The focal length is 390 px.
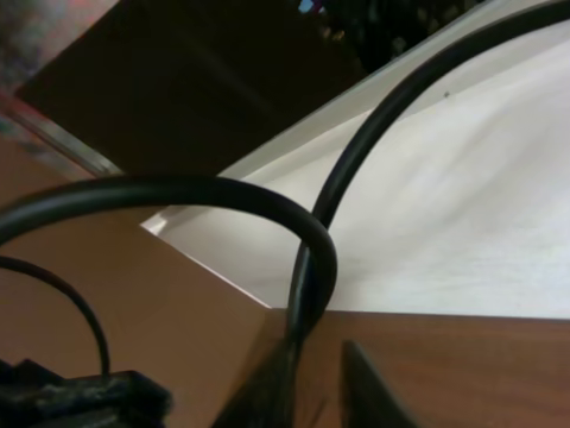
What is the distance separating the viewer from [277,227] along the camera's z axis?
620mm

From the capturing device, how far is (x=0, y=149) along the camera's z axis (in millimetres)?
834

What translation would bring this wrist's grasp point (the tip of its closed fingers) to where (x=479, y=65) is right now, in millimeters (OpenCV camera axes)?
(130, -140, 168)

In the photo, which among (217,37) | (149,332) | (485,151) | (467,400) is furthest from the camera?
(217,37)

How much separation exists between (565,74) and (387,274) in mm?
394

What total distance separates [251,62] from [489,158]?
2.997ft

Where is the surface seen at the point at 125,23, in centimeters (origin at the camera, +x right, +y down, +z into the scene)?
(-37.0, -44.5, 92.9)

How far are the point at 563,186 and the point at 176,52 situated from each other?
0.932 m

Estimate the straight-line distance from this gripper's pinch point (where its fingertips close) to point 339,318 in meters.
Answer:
0.752

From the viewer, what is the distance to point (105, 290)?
87.5 centimetres

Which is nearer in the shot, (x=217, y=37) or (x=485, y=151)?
(x=485, y=151)

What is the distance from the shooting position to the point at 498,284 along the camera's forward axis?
0.464m

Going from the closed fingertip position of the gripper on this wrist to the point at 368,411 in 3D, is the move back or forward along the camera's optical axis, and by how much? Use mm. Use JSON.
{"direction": "back", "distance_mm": 36}

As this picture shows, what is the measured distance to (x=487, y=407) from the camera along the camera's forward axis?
1.537 feet

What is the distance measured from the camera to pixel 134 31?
0.939 metres

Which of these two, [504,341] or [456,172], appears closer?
[456,172]

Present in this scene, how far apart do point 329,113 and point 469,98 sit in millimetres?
162

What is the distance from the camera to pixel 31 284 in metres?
0.802

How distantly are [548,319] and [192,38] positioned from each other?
98.3 centimetres

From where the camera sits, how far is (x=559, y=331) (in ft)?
1.489

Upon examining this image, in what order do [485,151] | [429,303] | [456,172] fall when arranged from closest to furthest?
[485,151] < [456,172] < [429,303]

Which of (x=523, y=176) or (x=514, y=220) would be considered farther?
(x=514, y=220)

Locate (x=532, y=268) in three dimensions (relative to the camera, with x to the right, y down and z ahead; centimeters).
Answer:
(27.5, 6.0, 40.4)

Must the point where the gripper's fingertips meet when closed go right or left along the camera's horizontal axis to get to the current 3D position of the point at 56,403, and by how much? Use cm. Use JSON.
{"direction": "left", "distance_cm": 6.5}

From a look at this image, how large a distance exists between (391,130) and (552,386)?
0.366 meters

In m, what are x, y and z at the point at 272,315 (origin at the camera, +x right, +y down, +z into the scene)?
(-0.031, 0.272, 1.041)

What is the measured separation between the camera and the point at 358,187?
432 mm
